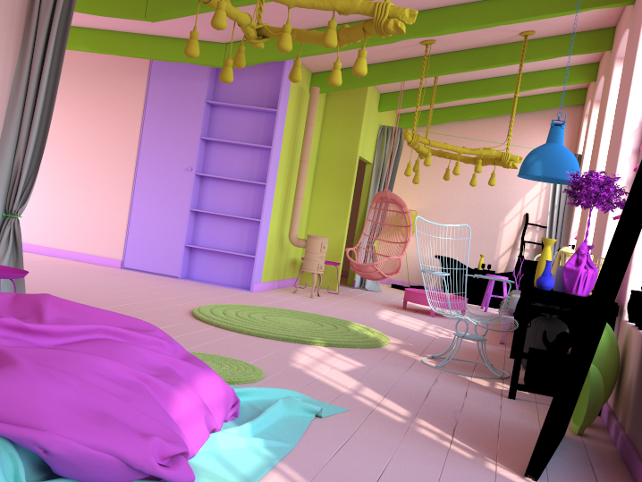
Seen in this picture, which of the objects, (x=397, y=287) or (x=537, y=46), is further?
(x=397, y=287)

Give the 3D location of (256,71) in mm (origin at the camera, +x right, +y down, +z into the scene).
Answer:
(-842, -2198, 10426)

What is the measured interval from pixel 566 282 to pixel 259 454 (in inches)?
125

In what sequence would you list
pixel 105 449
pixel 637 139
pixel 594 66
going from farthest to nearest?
pixel 594 66, pixel 637 139, pixel 105 449

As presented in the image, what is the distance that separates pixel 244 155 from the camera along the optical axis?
1045 centimetres

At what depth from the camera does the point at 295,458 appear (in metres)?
3.56

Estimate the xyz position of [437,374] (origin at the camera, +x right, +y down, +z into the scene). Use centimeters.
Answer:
(93, 106, 626)

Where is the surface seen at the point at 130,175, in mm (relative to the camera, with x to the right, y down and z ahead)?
(-2510, -860, 10587)

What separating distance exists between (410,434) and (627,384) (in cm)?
152

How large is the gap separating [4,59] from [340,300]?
6179mm

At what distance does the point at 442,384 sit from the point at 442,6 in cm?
471

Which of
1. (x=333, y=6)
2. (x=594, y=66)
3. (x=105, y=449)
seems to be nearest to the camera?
(x=105, y=449)

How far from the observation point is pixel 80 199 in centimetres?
1076

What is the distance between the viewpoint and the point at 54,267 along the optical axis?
9563mm

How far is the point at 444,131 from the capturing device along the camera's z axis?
15020 mm

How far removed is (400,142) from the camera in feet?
43.9

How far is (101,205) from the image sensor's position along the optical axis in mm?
10682

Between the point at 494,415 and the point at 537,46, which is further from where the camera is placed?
the point at 537,46

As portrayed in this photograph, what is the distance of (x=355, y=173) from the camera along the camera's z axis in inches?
477

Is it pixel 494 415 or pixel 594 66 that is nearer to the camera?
pixel 494 415

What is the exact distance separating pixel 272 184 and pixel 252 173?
1.11 ft

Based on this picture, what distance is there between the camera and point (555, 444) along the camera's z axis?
427 centimetres

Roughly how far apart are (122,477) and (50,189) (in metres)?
8.75
